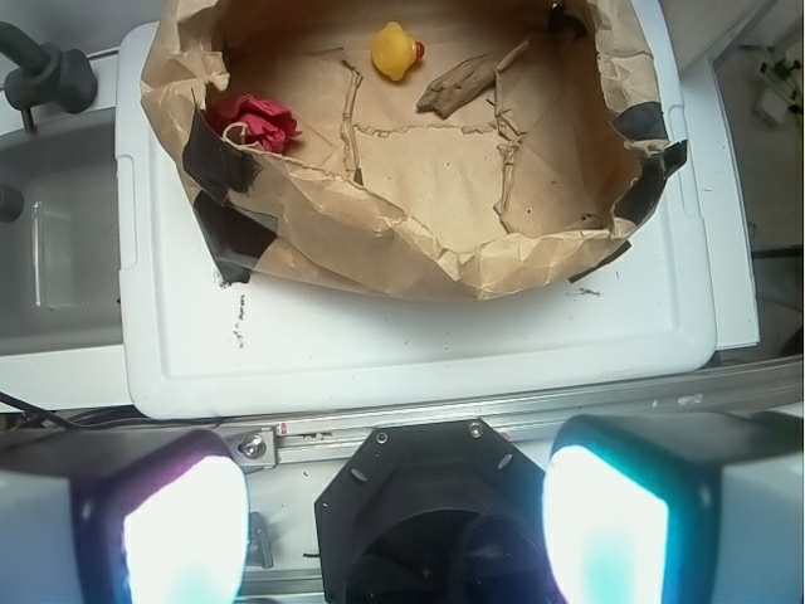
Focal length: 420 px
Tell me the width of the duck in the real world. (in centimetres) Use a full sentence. Edge to edge, the duck spans 3.4 cm.
